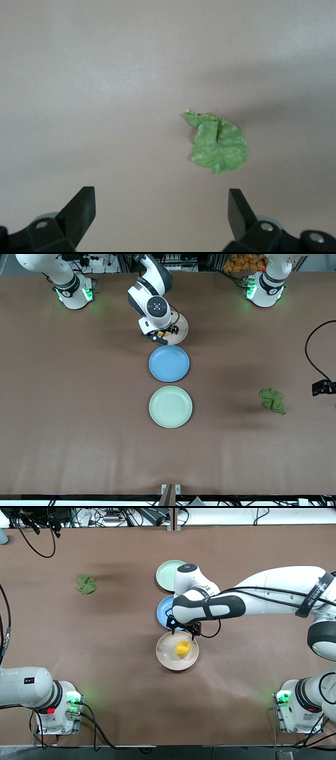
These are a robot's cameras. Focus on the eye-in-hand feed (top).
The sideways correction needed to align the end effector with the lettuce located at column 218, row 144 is 9 cm to the right.
